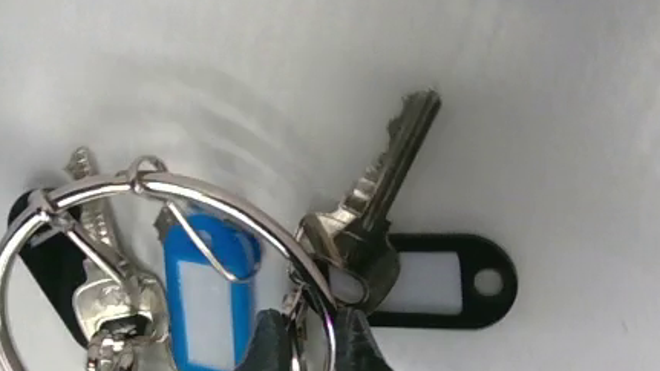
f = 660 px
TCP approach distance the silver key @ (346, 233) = 9 millimetres
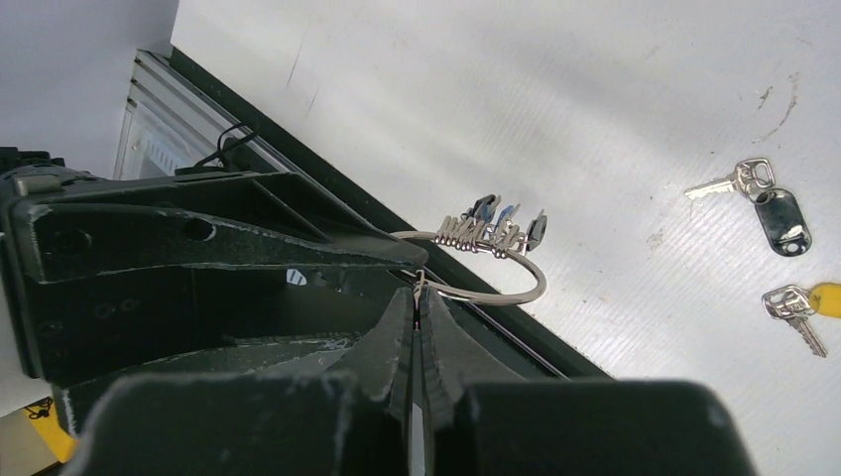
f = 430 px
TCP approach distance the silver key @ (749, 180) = 139 millimetres
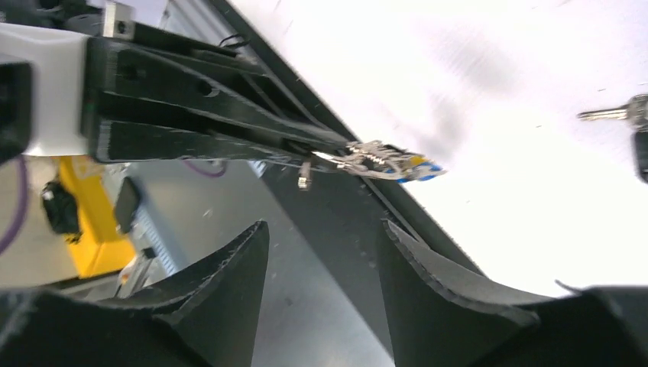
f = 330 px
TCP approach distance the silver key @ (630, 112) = 135 millimetres
